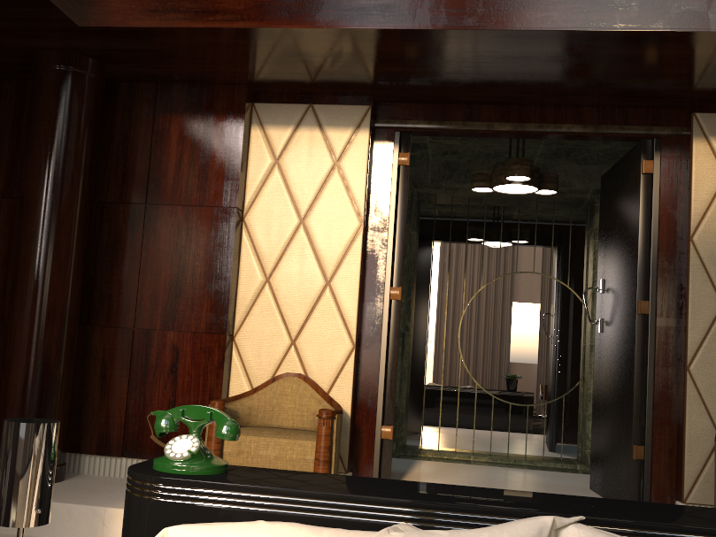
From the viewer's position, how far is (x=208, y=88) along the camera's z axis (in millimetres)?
3855

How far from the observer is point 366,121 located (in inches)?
151

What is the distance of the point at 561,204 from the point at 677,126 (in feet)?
6.01

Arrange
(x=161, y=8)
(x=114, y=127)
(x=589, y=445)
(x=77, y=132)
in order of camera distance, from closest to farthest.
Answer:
(x=161, y=8)
(x=77, y=132)
(x=114, y=127)
(x=589, y=445)

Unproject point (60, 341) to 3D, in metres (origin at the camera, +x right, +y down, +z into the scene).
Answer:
(-1.32, 0.33, 3.47)

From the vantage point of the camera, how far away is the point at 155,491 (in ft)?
4.86

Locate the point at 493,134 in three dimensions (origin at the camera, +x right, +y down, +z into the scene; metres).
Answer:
(0.67, -0.66, 3.90)

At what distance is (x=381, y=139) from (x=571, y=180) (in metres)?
1.85

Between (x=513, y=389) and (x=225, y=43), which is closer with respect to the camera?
(x=225, y=43)

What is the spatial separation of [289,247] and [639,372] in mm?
1761

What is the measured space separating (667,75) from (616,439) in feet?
5.78

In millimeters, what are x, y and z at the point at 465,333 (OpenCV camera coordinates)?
(756, 463, 5543)

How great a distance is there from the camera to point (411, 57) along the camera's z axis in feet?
11.1

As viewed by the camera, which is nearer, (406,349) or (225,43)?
(225,43)

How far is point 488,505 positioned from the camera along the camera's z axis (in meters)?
1.41

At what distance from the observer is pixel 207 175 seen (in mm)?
3801

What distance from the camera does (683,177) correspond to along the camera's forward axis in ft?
12.3

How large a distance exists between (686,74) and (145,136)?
250cm

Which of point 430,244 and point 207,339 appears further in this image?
point 430,244

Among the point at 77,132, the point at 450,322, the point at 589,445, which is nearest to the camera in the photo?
the point at 77,132

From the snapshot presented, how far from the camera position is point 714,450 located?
3196 millimetres

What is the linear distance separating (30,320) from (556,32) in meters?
2.50

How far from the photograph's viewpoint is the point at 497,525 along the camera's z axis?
1.23 metres
